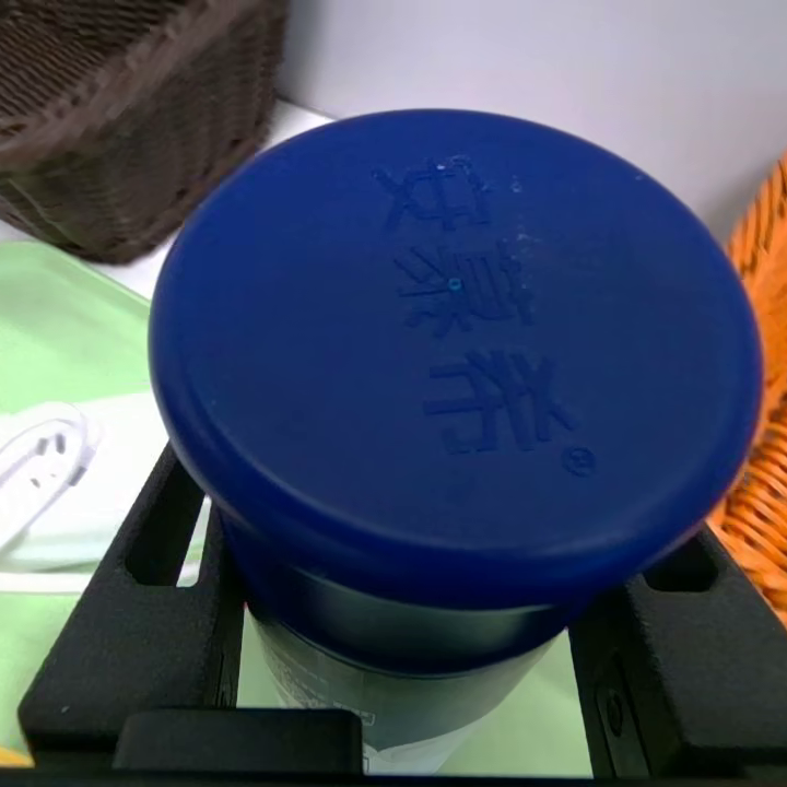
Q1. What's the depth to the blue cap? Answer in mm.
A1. The depth is 61 millimetres.

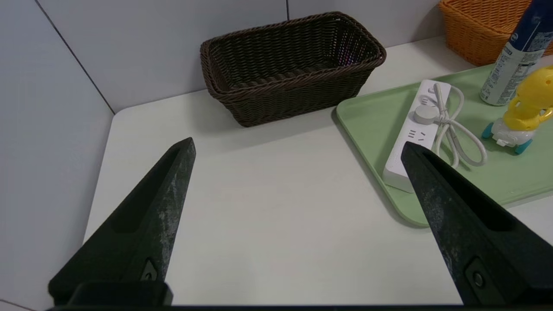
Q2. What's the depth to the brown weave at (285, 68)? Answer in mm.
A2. The depth is 595 millimetres.

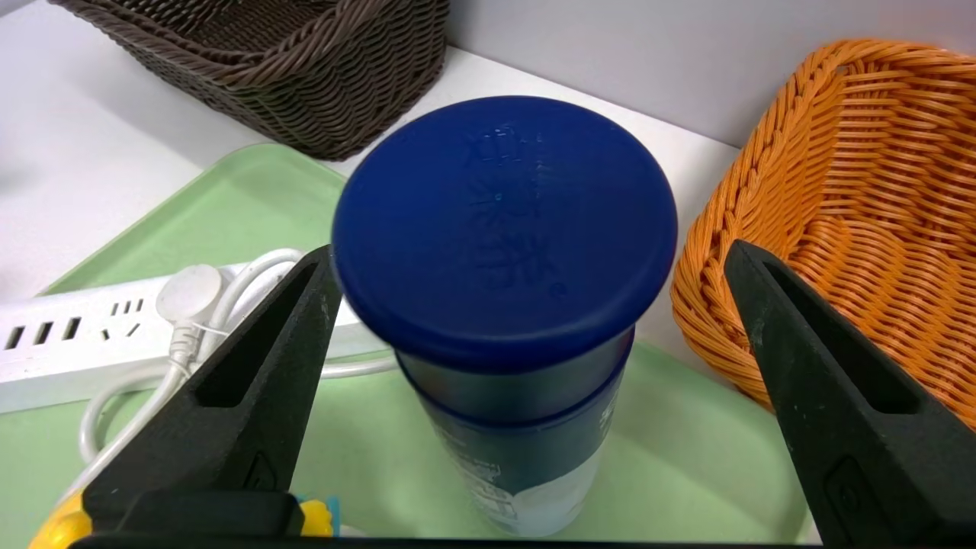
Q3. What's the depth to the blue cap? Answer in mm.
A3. The depth is 67 millimetres.

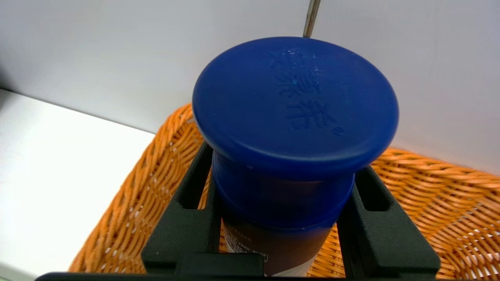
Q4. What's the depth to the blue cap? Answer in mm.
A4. The depth is 62 millimetres.

